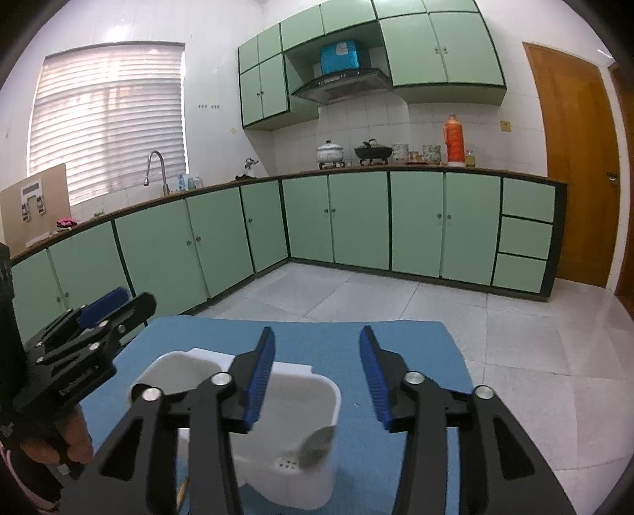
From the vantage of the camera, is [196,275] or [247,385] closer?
[247,385]

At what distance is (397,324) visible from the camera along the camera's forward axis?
0.385 m

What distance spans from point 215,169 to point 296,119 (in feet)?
3.092

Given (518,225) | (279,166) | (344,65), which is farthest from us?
(279,166)

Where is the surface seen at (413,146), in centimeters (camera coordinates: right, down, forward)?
(80.3, -103.7, 173.7)

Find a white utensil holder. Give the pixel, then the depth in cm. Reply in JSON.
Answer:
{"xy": [317, 390], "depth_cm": 14.3}

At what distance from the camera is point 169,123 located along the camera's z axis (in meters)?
1.499

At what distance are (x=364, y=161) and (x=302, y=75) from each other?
3.748ft

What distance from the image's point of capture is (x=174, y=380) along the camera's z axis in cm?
16.2

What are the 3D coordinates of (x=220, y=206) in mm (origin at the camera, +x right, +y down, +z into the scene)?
(-655, -438, 1534)

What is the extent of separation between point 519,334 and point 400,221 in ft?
3.386

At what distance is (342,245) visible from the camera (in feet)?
6.134

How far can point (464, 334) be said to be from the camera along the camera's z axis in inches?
40.83

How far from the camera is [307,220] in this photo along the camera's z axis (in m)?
1.973

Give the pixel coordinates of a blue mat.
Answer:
(396, 349)

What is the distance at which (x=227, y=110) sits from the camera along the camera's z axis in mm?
1928

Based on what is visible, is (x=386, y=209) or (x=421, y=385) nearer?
(x=421, y=385)

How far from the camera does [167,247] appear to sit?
4.129 ft

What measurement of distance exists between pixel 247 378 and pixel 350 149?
2330mm

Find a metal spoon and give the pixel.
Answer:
(315, 452)
